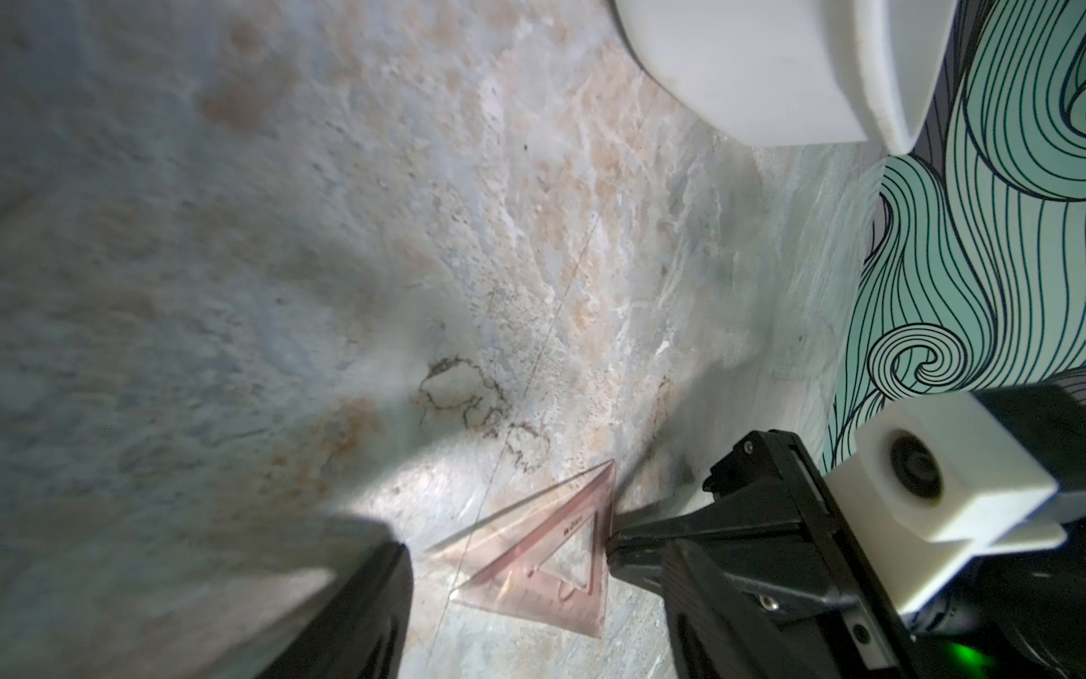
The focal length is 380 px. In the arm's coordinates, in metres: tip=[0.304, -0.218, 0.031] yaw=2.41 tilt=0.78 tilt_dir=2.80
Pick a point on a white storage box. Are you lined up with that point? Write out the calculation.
White storage box: at (764, 77)
Spot straight below the gripper: (475, 510)
Gap right in the picture ≈ 0.072 m
Gap up in the picture ≈ 0.117 m
Picture right, in the arm's axes = (cos(yaw), sin(yaw)) = (cos(2.41), sin(2.41)) = (-0.744, 0.668)
Picture up, in the arm's axes = (-sin(yaw), cos(yaw)) = (-0.668, -0.744)
Move = gap right × picture right + gap up × picture up = 0.072 × (-0.744, 0.668) + 0.117 × (-0.668, -0.744) = (-0.132, -0.039) m
New position = tip + move = (0.304, -0.218) + (-0.132, -0.039) = (0.172, -0.257) m
Length of the move = √((-0.132)² + (-0.039)²) = 0.138 m
Lined up (within 0.02 m)? 0.138 ≥ 0.02, so no
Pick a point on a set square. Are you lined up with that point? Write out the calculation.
Set square: at (546, 564)
Spot straight below the gripper: (475, 510)
Gap right in the picture ≈ 0.032 m
Gap up in the picture ≈ -0.036 m
Picture right, in the arm's axes = (cos(yaw), sin(yaw)) = (cos(2.41), sin(2.41)) = (-0.744, 0.668)
Picture up, in the arm's axes = (-sin(yaw), cos(yaw)) = (-0.668, -0.744)
Move = gap right × picture right + gap up × picture up = 0.032 × (-0.744, 0.668) + (-0.036) × (-0.668, -0.744) = (0.000, 0.048) m
New position = tip + move = (0.304, -0.218) + (0.000, 0.048) = (0.304, -0.170) m
Length of the move = √(0.000² + 0.048²) = 0.048 m
Lined up (within 0.02 m)? 0.048 ≥ 0.02, so no
